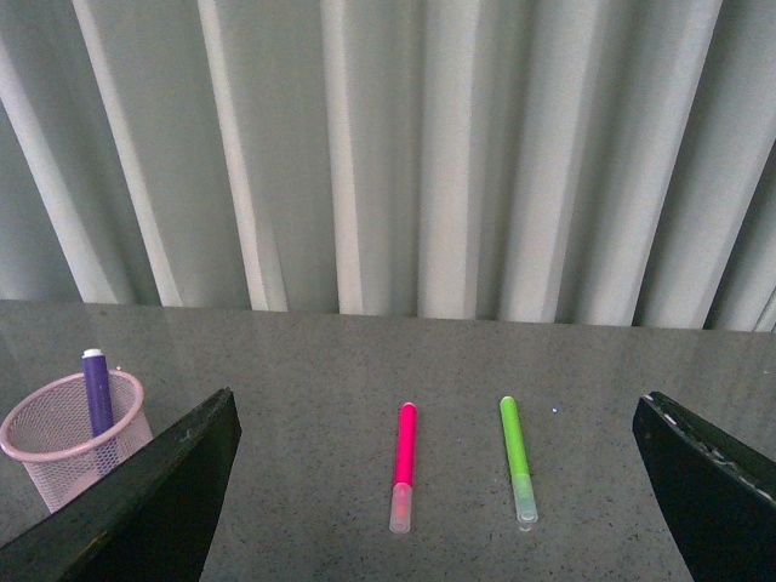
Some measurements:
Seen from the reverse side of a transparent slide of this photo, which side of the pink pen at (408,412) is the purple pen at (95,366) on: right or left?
right

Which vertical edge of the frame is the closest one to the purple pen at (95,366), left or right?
left

